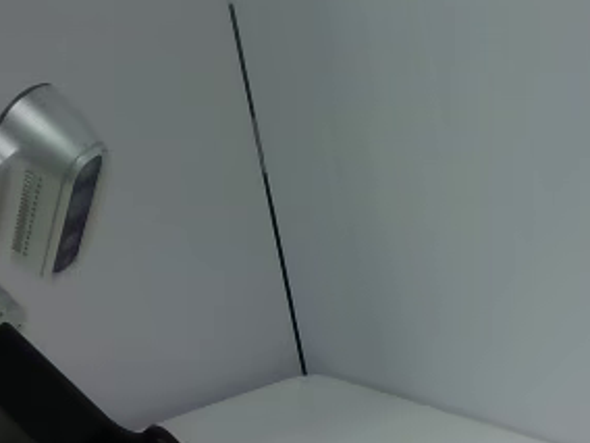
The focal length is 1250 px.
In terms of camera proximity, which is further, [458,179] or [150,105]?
[150,105]

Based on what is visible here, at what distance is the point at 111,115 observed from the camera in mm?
895

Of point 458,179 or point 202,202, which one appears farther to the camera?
point 202,202

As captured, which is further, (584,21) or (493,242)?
(493,242)

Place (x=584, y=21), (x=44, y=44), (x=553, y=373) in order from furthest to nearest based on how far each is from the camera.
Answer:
(x=44, y=44)
(x=553, y=373)
(x=584, y=21)

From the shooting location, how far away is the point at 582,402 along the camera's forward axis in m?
0.69

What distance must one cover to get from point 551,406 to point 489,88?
18.6 cm

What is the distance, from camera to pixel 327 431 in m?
0.83

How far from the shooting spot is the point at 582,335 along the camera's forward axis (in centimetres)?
67.0

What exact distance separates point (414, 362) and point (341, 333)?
92mm

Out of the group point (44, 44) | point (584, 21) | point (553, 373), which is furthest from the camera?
point (44, 44)

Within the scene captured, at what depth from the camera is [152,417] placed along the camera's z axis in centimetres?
93.1

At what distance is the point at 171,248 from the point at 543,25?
389 mm

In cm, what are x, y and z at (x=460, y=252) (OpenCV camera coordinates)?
(9.9, 1.9, 75.0)

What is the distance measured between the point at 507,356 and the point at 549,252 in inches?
3.60

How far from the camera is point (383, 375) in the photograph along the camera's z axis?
2.885 feet

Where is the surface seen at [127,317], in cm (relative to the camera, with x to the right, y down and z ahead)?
(-12.1, 6.9, 91.5)

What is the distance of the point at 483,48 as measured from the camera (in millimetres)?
671

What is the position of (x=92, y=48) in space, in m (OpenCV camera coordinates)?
(-0.142, -0.122, 0.885)

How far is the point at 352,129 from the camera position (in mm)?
817

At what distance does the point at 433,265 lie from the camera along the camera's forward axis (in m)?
0.78

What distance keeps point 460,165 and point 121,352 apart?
1.050ft

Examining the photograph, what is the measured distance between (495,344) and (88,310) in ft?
1.01
